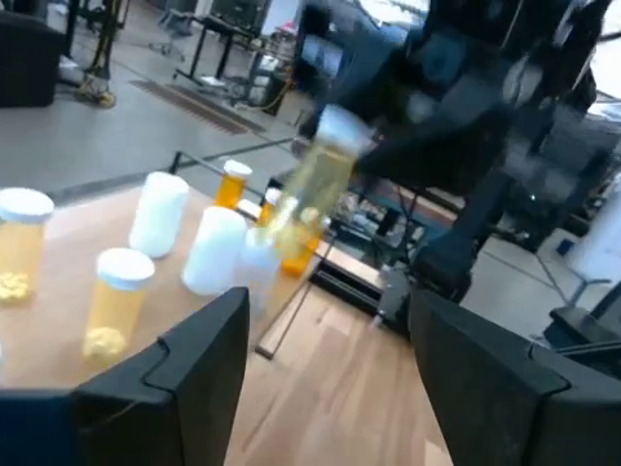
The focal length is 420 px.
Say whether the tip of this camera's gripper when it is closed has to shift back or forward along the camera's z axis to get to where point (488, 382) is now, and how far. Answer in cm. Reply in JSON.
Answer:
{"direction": "back", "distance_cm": 3.8}

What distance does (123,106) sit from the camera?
3.777m

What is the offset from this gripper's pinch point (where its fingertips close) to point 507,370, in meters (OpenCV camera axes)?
(0.024, 0.002, -0.044)

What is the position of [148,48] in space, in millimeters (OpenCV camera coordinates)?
(-2324, -2632, 5903)

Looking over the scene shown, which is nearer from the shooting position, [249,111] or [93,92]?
[93,92]

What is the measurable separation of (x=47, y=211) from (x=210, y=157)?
11.484ft

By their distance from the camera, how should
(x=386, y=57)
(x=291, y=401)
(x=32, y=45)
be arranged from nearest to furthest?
(x=386, y=57), (x=291, y=401), (x=32, y=45)

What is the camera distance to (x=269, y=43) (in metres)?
5.569

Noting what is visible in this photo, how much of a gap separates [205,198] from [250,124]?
190.17 inches

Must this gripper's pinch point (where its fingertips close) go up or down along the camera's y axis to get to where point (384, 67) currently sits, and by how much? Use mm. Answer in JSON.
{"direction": "up", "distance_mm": 103}

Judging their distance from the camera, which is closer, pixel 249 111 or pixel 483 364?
pixel 483 364

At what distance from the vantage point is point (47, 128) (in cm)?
276.7

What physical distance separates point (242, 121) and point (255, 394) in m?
4.924

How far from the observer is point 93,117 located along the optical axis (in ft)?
10.719

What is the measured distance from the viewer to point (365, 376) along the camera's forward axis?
1.824 ft

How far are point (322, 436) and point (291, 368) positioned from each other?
9.5cm

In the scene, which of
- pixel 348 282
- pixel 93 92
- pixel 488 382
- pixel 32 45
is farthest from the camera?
pixel 93 92

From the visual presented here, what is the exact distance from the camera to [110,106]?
3.644 metres

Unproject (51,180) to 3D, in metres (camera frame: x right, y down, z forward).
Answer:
(-1.425, -0.287, 2.245)

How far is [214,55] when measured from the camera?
581.8 cm

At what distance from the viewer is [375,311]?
693 millimetres

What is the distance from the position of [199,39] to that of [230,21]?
2.144ft

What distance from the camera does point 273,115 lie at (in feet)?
19.620

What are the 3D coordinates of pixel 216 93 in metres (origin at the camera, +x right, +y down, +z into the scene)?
(-1.280, -1.888, 5.662)

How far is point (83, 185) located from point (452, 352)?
2.620 m

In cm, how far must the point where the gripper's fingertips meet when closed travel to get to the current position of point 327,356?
47.3

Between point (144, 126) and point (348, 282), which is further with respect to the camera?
point (144, 126)
